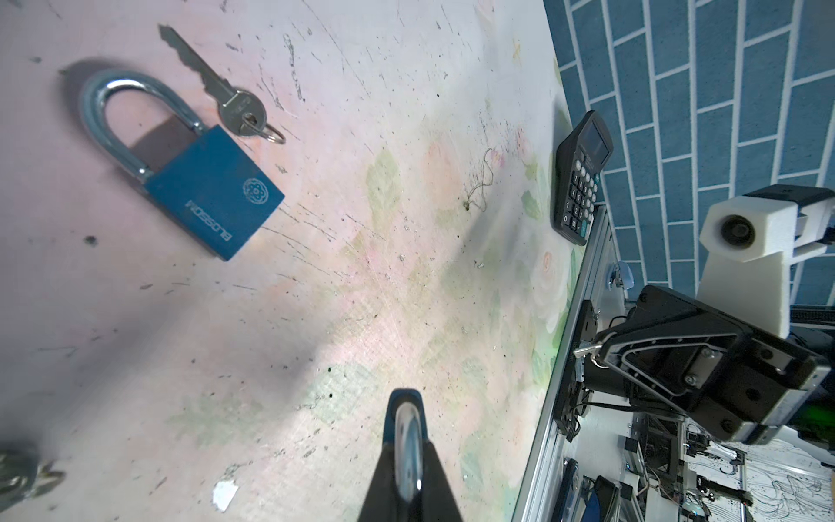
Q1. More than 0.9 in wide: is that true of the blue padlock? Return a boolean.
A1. True

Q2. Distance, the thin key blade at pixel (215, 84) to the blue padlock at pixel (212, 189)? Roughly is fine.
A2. 2 in.

